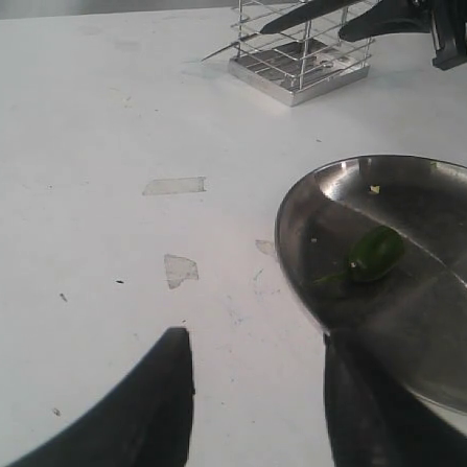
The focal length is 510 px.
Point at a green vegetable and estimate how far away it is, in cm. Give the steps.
Pixel: (374, 255)
Opposite edges: (350, 252), (376, 279)
Size in the image = √((376 − 350)² + (279 − 252)²) = 37 px
True size ≈ 2.5 cm
Distance = focal length × true size ÷ size in the image = 510 × 2.5 ÷ 37 = 34.5 cm
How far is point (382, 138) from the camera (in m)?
0.521
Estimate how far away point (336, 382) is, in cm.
10.4
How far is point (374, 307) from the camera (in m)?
0.334
